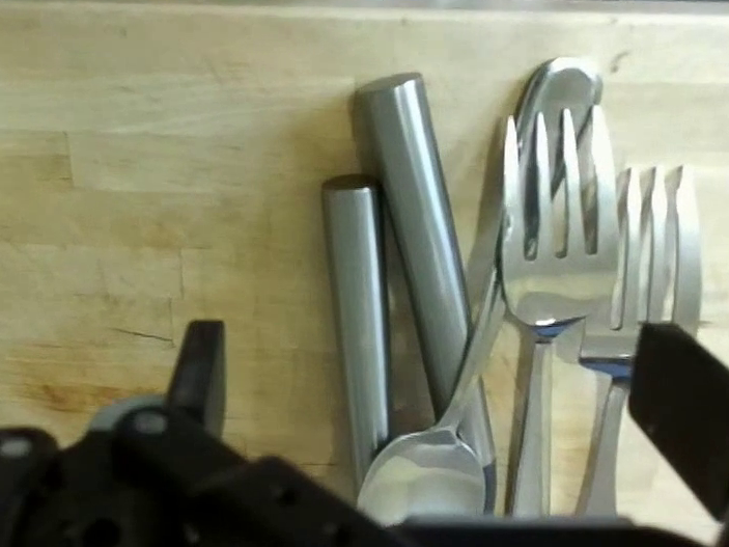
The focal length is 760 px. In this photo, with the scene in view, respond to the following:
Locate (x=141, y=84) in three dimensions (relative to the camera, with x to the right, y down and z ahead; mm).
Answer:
(-79, -67, 261)

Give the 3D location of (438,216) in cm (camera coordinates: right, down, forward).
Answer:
(2.5, -2.0, 27.0)

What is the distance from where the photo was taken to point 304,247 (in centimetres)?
29.5

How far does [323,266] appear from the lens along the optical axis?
0.299 metres

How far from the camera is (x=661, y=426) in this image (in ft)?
0.509

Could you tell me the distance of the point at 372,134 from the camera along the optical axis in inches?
10.30

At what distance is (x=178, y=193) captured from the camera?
281 millimetres

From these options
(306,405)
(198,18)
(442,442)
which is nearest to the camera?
(198,18)

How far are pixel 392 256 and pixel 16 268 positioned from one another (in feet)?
0.494

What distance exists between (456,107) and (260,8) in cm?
7.6

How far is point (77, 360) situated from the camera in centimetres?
31.7

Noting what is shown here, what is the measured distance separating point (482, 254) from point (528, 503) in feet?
0.413

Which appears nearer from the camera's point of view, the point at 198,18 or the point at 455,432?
the point at 198,18

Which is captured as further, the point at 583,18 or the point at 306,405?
the point at 306,405

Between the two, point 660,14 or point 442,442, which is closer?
point 660,14

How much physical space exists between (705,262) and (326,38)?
0.549 ft

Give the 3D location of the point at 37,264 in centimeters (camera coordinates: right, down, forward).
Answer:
(-13.1, -0.4, 29.3)

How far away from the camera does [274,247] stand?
0.965 feet

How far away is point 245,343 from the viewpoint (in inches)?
12.41

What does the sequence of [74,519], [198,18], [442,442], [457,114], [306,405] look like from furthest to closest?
[306,405] → [442,442] → [457,114] → [198,18] → [74,519]

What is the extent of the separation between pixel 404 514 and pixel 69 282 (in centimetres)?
16.4

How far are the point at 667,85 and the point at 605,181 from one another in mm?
38

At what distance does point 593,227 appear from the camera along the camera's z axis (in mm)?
274
